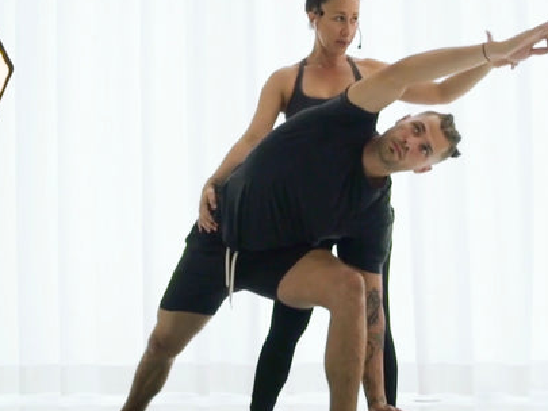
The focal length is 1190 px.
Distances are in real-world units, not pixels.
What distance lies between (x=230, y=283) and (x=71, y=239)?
2.30 m

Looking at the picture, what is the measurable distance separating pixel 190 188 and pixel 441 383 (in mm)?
1216

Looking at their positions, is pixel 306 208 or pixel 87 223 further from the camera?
pixel 87 223

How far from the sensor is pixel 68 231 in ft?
15.5

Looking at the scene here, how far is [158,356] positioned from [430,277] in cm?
188

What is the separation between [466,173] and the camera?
4.48 m

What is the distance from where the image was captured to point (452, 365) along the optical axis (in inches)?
175

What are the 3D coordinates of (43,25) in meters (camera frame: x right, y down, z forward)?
(-0.95, -0.75, 4.86)

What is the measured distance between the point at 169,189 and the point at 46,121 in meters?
0.60

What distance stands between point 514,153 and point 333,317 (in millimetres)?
2393

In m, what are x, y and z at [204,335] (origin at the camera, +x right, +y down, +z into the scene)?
(-0.27, 0.50, 4.58)

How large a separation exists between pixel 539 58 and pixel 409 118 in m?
2.43

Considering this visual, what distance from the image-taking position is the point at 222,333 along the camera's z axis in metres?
4.58

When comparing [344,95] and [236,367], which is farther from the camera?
[236,367]

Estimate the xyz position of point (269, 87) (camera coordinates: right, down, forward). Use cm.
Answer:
(-1, -29, 290)

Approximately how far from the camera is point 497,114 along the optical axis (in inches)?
177

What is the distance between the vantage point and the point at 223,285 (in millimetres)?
2733

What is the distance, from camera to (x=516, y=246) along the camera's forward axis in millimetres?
4440

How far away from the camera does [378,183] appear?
7.65 feet

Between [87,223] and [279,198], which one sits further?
[87,223]

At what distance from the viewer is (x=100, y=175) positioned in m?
4.75
